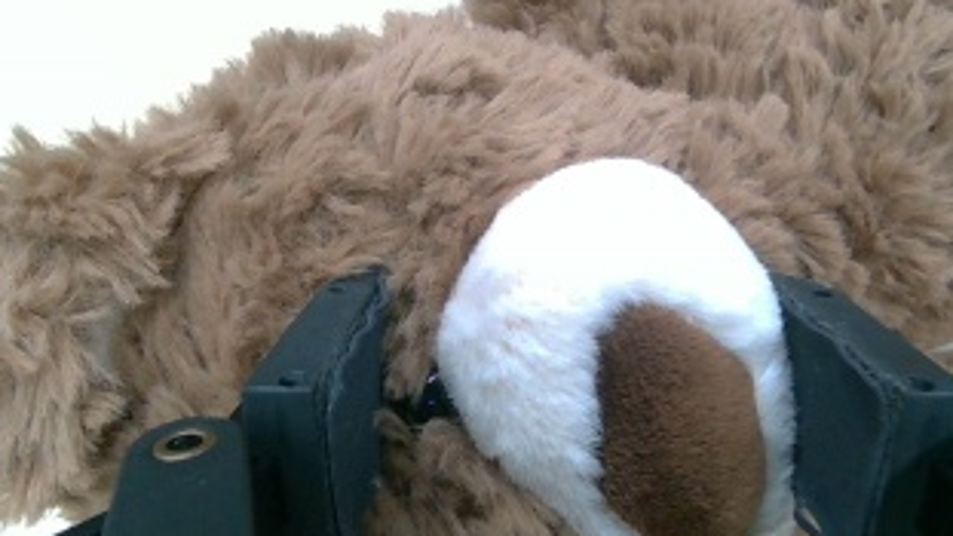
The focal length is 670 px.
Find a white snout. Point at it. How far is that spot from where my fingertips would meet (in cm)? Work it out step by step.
Where the fingertips would meet: at (572, 334), depth ~ 11.4 cm
White snout: at (617, 369), depth ~ 6.7 cm
Ahead = object depth - fingertip depth = 6.7 - 11.4 = -4.7 cm
Right of the fingertips ~ 0.1 cm
Down from the fingertips ~ 0.0 cm
Total distance = sqrt(ahead**2 + right**2 + down**2) = sqrt((-4.7)**2 + 0.1**2 + 0.0**2) = 4.7 cm
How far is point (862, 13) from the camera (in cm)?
11.4
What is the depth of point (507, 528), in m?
0.072
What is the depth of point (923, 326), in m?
0.118
